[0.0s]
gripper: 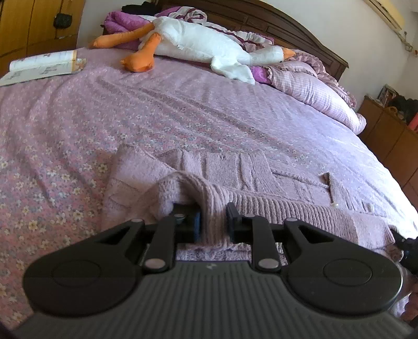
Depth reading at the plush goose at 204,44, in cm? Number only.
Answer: 75.7
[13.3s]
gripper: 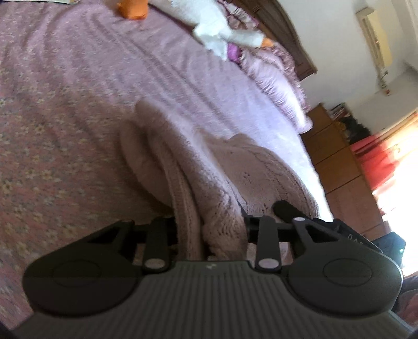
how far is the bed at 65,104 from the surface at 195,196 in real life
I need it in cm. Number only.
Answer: 18.6
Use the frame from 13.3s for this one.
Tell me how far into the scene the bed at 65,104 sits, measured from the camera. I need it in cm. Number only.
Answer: 16.7
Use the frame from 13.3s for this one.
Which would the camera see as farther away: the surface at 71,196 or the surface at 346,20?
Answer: surface at 346,20
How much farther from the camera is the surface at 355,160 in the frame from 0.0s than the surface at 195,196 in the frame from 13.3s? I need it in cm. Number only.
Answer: 45.7
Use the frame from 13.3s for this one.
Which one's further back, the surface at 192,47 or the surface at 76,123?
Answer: surface at 192,47
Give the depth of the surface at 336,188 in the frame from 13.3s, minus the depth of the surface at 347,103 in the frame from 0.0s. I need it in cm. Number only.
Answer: 51.6
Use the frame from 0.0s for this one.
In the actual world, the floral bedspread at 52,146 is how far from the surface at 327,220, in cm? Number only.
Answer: 32.1
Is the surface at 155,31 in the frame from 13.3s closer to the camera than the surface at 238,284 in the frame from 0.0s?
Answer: no
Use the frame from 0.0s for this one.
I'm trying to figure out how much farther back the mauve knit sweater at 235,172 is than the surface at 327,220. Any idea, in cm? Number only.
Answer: 7.8
